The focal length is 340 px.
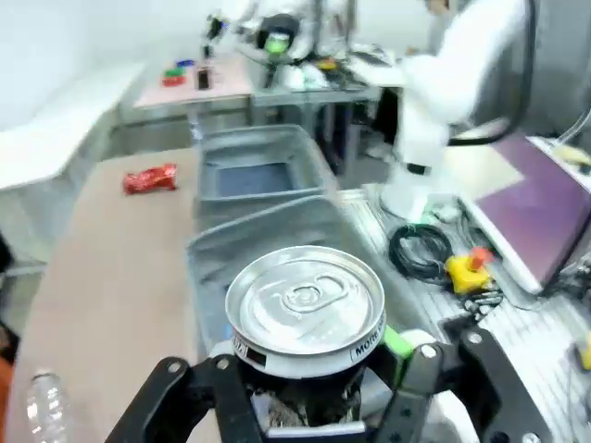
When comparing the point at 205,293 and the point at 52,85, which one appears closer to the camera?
the point at 205,293

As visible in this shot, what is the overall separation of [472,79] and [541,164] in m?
0.53

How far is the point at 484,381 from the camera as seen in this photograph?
8.3 centimetres

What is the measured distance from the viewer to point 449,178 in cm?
89.7

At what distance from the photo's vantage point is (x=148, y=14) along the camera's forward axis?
8.138 feet

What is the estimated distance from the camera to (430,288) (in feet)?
2.18

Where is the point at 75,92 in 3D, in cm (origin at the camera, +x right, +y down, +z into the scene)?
(-144.8, -85.4, 177.3)

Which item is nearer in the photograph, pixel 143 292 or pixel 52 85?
pixel 143 292

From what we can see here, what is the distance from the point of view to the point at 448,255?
70.5cm

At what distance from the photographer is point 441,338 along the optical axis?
0.58 metres

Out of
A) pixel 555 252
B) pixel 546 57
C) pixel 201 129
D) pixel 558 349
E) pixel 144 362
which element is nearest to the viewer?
pixel 144 362

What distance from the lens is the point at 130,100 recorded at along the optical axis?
9.622ft

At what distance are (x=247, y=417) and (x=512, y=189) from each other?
3.141 ft

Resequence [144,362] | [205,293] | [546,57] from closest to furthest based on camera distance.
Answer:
1. [144,362]
2. [205,293]
3. [546,57]

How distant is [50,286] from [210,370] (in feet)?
1.82

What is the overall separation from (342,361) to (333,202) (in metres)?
0.38

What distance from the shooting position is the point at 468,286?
0.61 m

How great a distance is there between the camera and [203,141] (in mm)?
710

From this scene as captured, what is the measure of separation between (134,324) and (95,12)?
10.534 feet

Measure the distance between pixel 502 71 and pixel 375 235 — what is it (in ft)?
9.79

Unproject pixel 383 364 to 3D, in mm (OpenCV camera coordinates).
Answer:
(32, 52, 111)

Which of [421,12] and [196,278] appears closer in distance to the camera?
[196,278]

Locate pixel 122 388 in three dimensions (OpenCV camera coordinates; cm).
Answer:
(-22.3, 21.6, 35.7)
